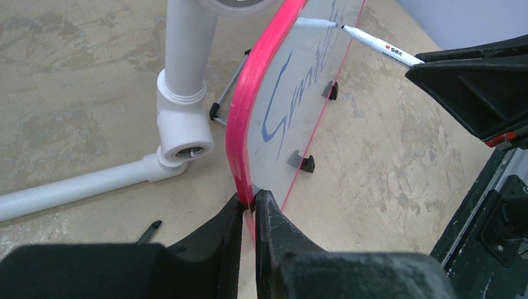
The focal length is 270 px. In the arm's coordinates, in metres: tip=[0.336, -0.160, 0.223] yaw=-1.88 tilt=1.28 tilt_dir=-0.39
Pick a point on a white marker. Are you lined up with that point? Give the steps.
White marker: pixel (380, 46)
Spot straight below the gripper: (215, 238)
Error right in the image ≈ 0.100 m
Error up in the image ≈ 0.131 m
Image right, in the arm's axes = (cos(yaw), sin(yaw)) = (cos(-1.88), sin(-1.88)) = (-0.304, -0.953)
Image up, in the arm's axes = (-sin(yaw), cos(yaw)) = (0.953, -0.304)
Move = error right × image right + error up × image up = 0.100 × (-0.304, -0.953) + 0.131 × (0.953, -0.304) = (0.094, -0.135) m
Goal = tip + move = (0.336, -0.160) + (0.094, -0.135) = (0.430, -0.295) m
Length of the move = √(0.094² + (-0.135)²) = 0.165 m
Lined up (within 0.02 m)? 0.165 ≥ 0.02, so no
